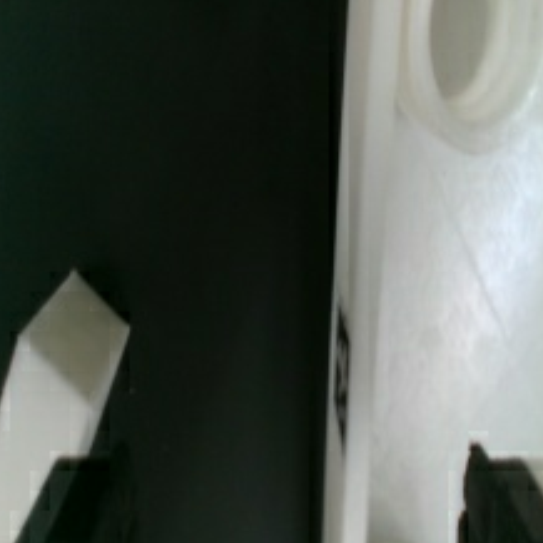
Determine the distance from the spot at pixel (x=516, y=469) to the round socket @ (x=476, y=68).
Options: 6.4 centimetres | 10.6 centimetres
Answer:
6.4 centimetres
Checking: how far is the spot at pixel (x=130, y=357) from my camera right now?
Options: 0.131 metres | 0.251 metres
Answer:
0.131 metres
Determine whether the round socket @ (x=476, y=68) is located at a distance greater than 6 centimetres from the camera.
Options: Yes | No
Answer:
Yes
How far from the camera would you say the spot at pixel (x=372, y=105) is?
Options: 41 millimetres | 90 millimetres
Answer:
90 millimetres
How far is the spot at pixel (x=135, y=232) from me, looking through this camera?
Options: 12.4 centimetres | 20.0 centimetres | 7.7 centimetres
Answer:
12.4 centimetres
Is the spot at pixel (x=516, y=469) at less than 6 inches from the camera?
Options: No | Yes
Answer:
Yes
